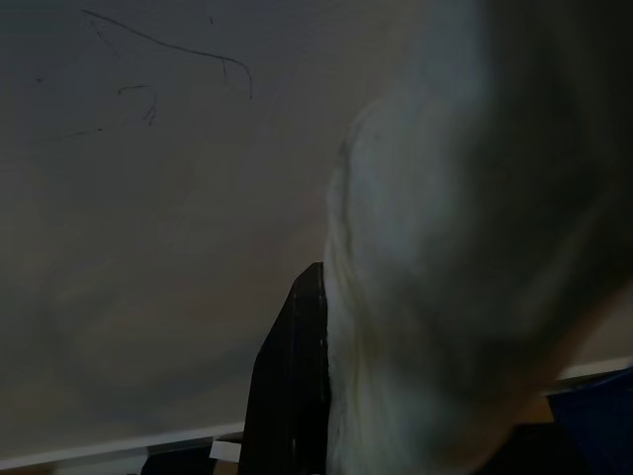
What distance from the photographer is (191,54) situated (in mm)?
185

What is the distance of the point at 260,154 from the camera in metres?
0.23

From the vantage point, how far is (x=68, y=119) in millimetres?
204

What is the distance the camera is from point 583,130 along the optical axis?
86 millimetres

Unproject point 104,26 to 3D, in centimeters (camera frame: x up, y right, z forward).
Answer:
(9.0, -9.1, 17.3)

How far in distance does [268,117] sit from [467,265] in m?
0.15

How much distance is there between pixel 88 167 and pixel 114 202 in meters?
0.03

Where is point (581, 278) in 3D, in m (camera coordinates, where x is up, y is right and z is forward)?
(-0.010, 0.062, 0.094)

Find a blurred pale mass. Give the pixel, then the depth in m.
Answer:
(465,257), 0.085 m

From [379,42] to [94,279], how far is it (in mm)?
254

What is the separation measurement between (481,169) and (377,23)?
12.7 centimetres

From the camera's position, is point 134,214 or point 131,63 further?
point 134,214

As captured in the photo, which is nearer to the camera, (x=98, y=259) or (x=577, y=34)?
(x=577, y=34)

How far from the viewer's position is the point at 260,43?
184 millimetres

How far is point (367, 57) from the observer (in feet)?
0.63

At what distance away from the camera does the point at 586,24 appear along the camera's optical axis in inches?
3.32

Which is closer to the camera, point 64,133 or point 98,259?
point 64,133

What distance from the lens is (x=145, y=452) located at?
647mm
